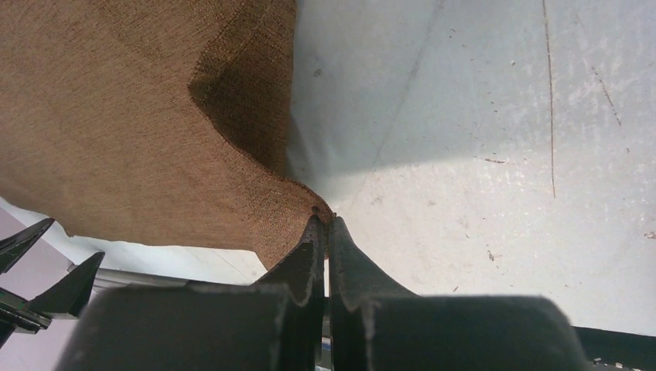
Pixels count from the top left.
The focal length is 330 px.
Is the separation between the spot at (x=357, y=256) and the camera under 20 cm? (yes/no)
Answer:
yes
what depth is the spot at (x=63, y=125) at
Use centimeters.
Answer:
23.3
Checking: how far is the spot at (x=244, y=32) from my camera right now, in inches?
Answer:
4.5
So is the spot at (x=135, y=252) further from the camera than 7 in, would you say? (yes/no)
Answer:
yes
